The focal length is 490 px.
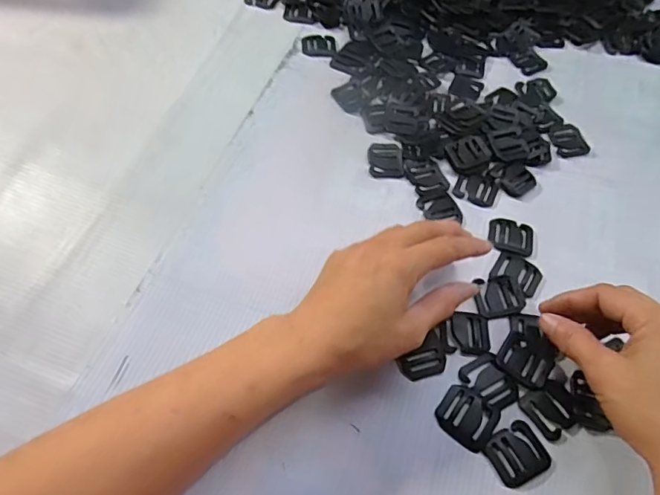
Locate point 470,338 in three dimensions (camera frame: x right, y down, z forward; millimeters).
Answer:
(97, 63, 337)

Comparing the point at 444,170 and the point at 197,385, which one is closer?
the point at 197,385

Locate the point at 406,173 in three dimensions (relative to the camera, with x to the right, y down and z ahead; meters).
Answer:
(0.065, -0.064, 0.418)

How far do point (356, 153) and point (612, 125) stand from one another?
9.84 inches

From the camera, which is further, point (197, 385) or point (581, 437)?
point (581, 437)

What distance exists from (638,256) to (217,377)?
1.122 feet

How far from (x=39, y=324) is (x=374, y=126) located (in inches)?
12.28

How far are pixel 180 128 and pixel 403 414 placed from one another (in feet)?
1.006

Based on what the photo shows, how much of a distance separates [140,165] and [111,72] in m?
0.131

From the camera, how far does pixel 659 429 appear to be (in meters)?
0.239

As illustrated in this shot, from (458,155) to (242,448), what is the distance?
0.292 metres

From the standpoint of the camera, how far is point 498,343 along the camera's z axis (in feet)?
1.103

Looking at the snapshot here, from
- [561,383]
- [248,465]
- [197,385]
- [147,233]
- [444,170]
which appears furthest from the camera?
[444,170]

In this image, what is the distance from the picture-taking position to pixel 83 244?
0.365m

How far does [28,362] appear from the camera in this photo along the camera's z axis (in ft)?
1.047

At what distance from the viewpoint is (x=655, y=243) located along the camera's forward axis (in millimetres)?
400

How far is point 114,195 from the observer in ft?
1.280

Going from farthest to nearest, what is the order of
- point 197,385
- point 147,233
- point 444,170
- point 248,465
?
point 444,170 → point 147,233 → point 248,465 → point 197,385

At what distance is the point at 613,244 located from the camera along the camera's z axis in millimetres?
397

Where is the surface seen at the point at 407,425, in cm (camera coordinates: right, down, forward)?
(4.9, 11.2, 30.7)

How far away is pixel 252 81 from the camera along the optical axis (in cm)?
47.2

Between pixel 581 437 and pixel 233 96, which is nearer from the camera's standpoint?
pixel 581 437

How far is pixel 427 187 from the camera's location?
0.410 metres
